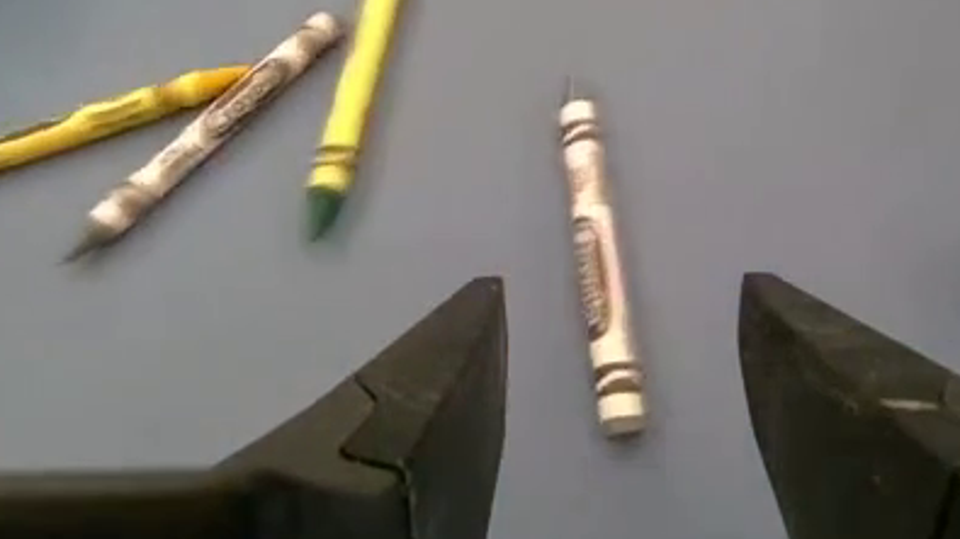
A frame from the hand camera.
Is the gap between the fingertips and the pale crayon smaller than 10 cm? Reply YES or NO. YES
